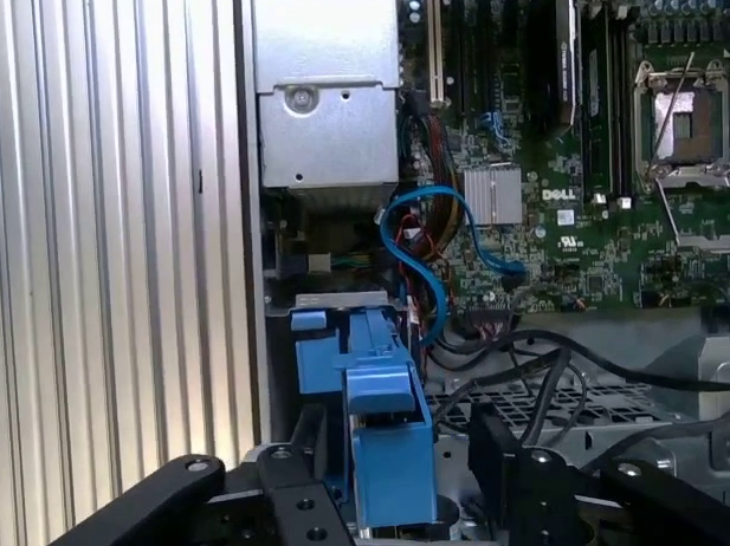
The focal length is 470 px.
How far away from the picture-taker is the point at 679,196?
1.227 ft

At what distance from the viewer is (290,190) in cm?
22.4

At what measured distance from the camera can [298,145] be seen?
0.699ft

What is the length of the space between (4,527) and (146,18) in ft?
1.408

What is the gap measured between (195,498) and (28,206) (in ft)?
1.226

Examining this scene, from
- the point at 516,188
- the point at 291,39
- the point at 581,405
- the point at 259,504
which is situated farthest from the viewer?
the point at 516,188

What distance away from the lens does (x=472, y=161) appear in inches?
14.27

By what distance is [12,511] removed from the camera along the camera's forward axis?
0.373m

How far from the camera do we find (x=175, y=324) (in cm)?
37.6

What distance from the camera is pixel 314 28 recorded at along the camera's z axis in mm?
211

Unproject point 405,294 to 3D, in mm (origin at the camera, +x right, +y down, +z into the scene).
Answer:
(27, 15, 319)

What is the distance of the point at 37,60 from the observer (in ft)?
1.204

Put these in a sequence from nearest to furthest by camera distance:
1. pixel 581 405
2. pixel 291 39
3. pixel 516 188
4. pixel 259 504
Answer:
pixel 259 504 < pixel 291 39 < pixel 581 405 < pixel 516 188

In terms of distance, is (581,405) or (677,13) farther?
(677,13)

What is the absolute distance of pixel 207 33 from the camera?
14.75 inches

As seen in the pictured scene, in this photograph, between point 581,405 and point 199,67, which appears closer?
point 581,405

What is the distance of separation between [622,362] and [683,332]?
2.24 inches

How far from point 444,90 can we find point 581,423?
0.255 metres

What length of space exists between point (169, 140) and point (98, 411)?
0.227m

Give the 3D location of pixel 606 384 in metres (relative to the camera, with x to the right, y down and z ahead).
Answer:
(0.195, 0.091, 0.378)

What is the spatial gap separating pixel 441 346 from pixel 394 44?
0.226 meters

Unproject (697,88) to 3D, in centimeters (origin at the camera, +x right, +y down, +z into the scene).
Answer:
(26.2, -14.6, 37.0)

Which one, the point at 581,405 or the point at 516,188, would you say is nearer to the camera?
the point at 581,405
